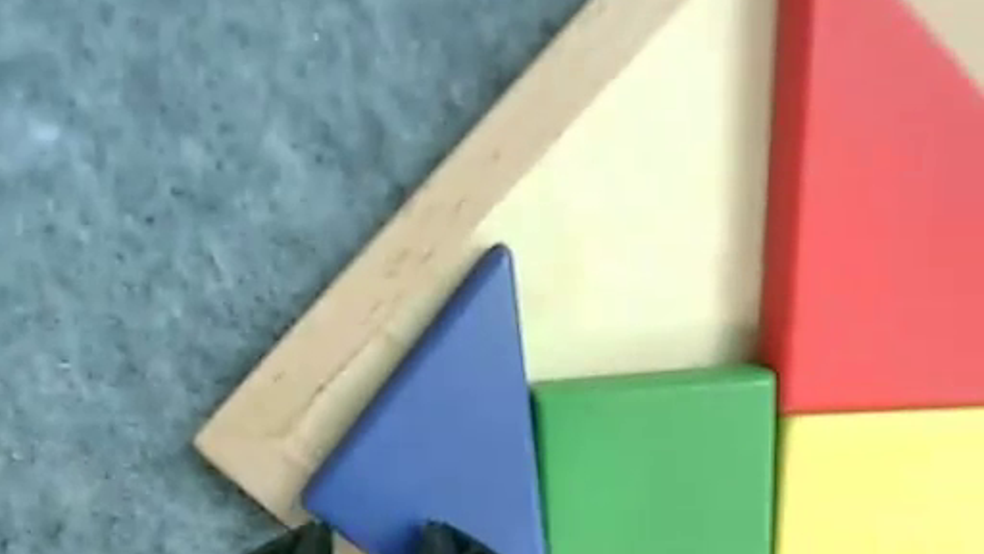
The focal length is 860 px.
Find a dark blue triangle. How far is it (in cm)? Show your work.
Position in the image: (456, 447)
Edge pixels: (346, 433), (532, 415)
Span in pixels = √((532 − 346)² + (433 − 415)²) = 187 px
True span ≈ 2.7 cm
Distance from the camera = focal length × true span / span in pixels = 860 × 2.7 / 187 = 12.4 cm
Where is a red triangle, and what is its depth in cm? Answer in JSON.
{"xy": [877, 177], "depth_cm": 12.0}
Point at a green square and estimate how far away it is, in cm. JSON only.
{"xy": [654, 485], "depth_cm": 12.9}
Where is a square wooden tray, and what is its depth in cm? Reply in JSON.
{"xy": [435, 252], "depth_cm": 12.3}
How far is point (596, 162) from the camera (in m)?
0.125
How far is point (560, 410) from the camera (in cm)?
12.5
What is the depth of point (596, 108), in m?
0.123
